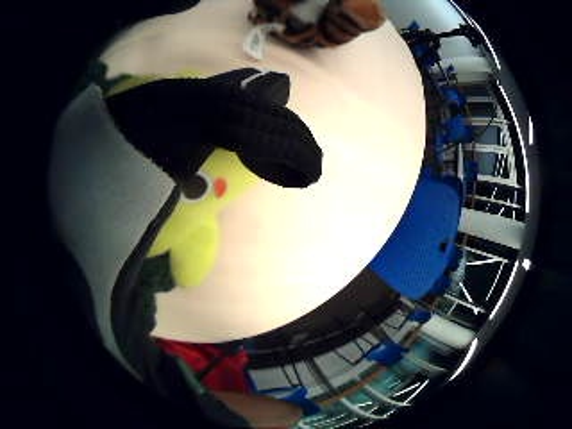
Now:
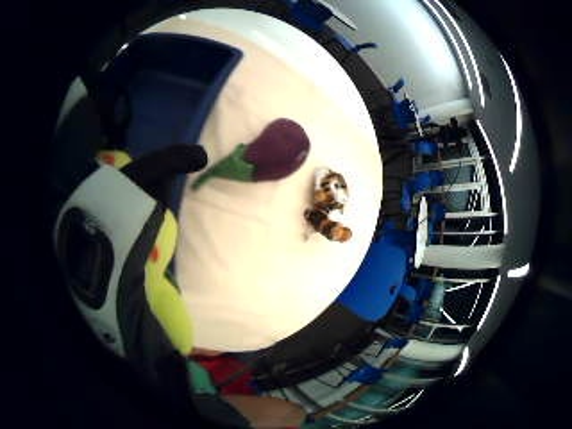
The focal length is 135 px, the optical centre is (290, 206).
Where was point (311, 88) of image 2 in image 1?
out of view
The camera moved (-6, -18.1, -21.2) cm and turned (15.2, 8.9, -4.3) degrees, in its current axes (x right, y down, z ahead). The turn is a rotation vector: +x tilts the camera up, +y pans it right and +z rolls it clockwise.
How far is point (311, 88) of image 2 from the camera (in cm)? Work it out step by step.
Same point in image 1: out of view, so can't triangulate
Estimated depth ≈ 31.3 cm
